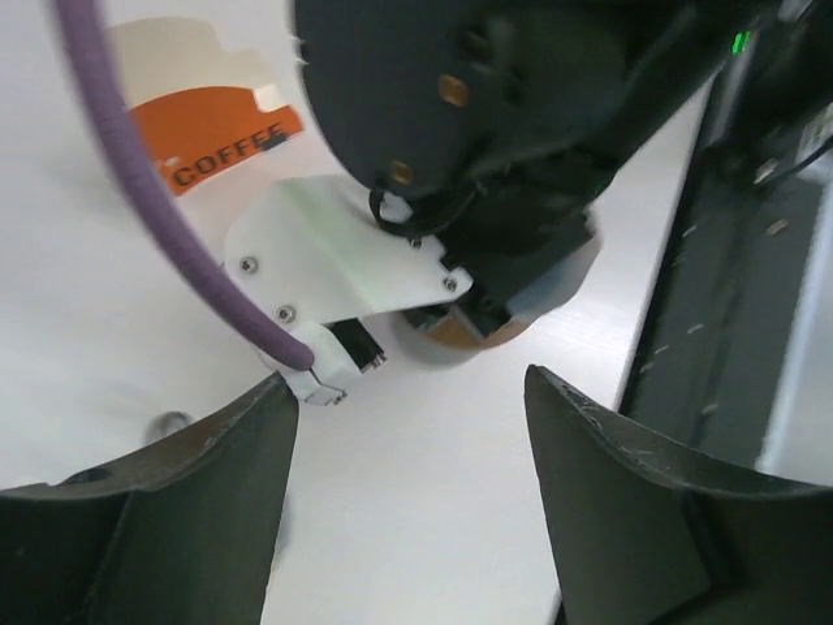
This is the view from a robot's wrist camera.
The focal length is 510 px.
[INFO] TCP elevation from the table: 27.0 cm
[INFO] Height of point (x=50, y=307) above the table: 0.0 cm
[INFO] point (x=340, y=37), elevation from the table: 33.0 cm
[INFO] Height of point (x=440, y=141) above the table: 33.2 cm
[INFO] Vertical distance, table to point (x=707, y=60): 31.5 cm
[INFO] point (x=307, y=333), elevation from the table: 27.2 cm
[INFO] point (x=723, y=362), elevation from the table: 0.0 cm
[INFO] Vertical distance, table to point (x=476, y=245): 23.8 cm
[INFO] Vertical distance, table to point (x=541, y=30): 34.6 cm
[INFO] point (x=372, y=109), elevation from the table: 32.4 cm
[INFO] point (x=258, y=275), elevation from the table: 26.3 cm
